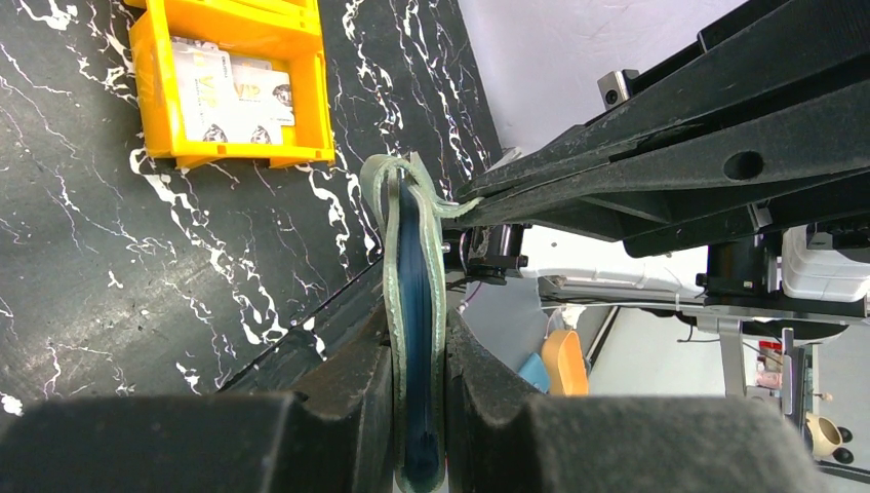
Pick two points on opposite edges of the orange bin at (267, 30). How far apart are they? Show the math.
Physical size ≈ 16.4 cm
Opposite edges: (136, 83), (325, 83)
Size in the image = 325 - 136 = 189 px
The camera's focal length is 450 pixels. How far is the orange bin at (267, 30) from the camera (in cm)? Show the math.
Distance from the camera = focal length · physical size / size in the image = 450 · 16.4 / 189 = 39.0 cm
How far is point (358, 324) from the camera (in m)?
0.538
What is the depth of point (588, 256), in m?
0.500
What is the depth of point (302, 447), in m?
0.036
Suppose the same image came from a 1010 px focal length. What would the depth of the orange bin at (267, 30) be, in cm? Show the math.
Distance from the camera = focal length · physical size / size in the image = 1010 · 16.4 / 189 = 87.6 cm
